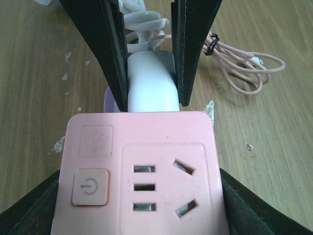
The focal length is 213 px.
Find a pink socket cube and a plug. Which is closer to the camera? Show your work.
Pink socket cube: at (140, 176), depth ≈ 7.6 cm
Plug: at (151, 83), depth ≈ 10.9 cm
Depths: 7.6 < 10.9
Answer: pink socket cube
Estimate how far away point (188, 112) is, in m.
0.085
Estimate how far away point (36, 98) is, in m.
0.196
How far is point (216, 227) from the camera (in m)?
0.067
